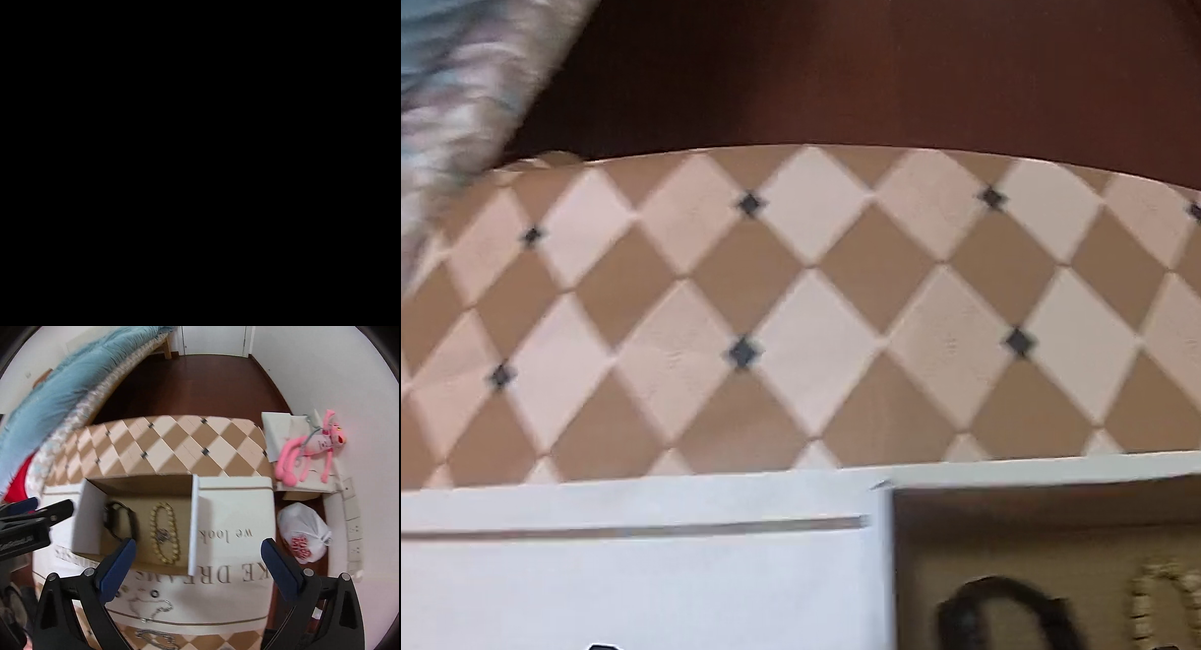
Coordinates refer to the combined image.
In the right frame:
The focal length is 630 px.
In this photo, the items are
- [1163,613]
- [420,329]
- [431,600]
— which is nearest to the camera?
[1163,613]

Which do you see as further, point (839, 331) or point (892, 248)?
point (892, 248)

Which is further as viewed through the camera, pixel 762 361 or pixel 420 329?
pixel 420 329

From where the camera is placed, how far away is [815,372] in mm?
264

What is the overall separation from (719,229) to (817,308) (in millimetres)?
68

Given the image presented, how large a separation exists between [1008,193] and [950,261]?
5.6 centimetres

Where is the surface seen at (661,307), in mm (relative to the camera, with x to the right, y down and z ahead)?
(-65, -10, 287)

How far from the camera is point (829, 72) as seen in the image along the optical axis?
1.05 meters

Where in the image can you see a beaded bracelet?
(1178, 618)

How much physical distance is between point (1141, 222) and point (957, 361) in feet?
0.45

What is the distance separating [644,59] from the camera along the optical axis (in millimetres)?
1117

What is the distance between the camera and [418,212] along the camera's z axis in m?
0.37

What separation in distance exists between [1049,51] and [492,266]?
1113mm

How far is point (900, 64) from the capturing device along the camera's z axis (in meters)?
1.05

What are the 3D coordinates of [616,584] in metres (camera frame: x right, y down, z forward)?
(-0.077, 0.099, 0.226)

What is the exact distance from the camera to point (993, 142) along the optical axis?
37.22 inches

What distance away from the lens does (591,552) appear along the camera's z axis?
0.766ft

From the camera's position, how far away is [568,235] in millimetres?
316

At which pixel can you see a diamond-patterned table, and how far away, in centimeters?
(876, 310), 27.6 centimeters
